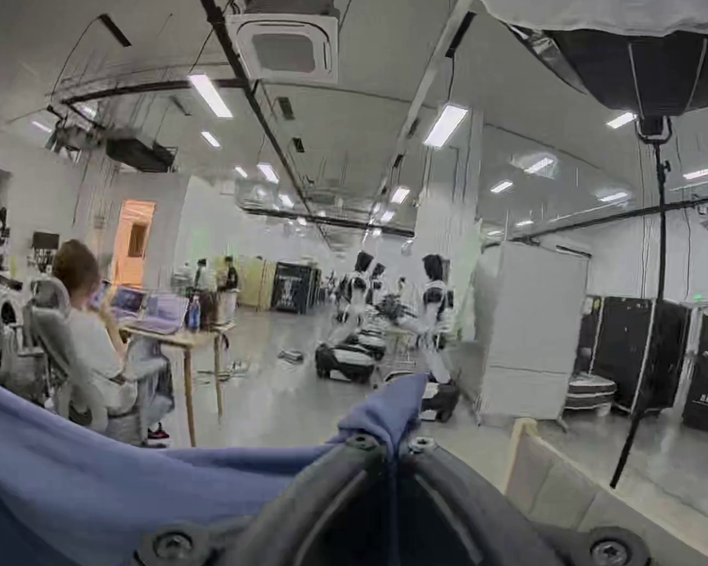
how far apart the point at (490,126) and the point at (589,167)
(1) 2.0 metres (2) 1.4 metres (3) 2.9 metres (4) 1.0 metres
3
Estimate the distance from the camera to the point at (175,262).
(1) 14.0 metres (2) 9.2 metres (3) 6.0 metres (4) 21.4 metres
3
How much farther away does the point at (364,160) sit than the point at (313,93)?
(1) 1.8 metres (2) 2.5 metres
1
